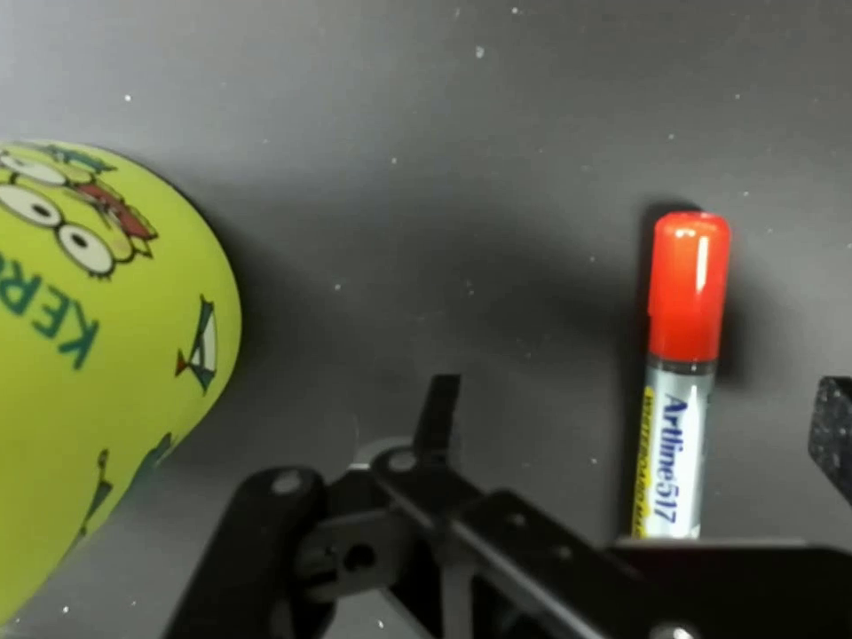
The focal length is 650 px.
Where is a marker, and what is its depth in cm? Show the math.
Position in the image: (691, 233)
Endpoints: (646, 373), (714, 379)
Apparent span = sqrt((714 - 646)^2 + (379 - 373)^2) = 68 px
True span: about 1.7 cm
Distance from the camera = focal length * true span / apparent span = 650 * 1.7 / 68 = 16.2 cm
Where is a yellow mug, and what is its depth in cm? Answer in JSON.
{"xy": [96, 311], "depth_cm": 11.1}
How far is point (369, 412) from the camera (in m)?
0.183
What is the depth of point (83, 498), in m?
0.107
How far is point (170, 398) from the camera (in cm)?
13.4
